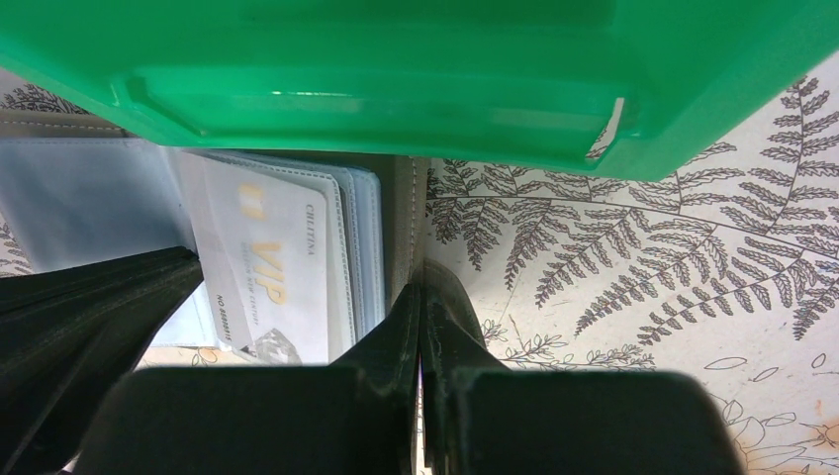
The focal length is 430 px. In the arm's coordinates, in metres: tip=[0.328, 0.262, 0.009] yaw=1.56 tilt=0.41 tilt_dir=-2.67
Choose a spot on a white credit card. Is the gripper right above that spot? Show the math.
White credit card: at (257, 215)
Spot straight below the gripper: (424, 286)
Offset right in the image ≈ -0.050 m
Offset up in the image ≈ 0.031 m
Image right, in the arm's axes = (cos(yaw), sin(yaw)) = (cos(1.56), sin(1.56)) = (0.011, 1.000)
Image up, in the arm's axes = (-sin(yaw), cos(yaw)) = (-1.000, 0.011)
Move = offset right × image right + offset up × image up = -0.050 × (0.011, 1.000) + 0.031 × (-1.000, 0.011) = (-0.032, -0.050) m
Target = tip + move = (0.328, 0.262) + (-0.032, -0.050) = (0.296, 0.212) m
Length of the move = √((-0.032)² + (-0.050)²) = 0.059 m
Lined up (within 0.02 m)? 0.059 ≥ 0.02, so no
